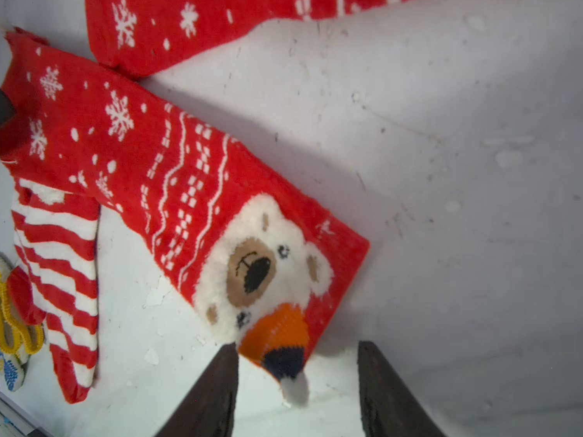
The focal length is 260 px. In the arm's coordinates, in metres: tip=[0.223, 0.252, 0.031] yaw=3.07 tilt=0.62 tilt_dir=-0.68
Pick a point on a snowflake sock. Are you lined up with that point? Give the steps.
Snowflake sock: pixel (154, 22)
Going straight down, the gripper lands at: (297, 356)
Error right in the image ≈ -0.084 m
Error up in the image ≈ 0.128 m
Image right, in the arm's axes = (cos(yaw), sin(yaw)) = (cos(3.07), sin(3.07)) = (-0.997, 0.072)
Image up, in the arm's axes = (-sin(yaw), cos(yaw)) = (-0.072, -0.997)
Move = error right × image right + error up × image up = -0.084 × (-0.997, 0.072) + 0.128 × (-0.072, -0.997) = (0.075, -0.134) m
Goal = tip + move = (0.223, 0.252) + (0.075, -0.134) = (0.298, 0.118) m
Length of the move = √(0.075² + (-0.134)²) = 0.154 m
Lined up (within 0.02 m)? 0.154 ≥ 0.02, so no
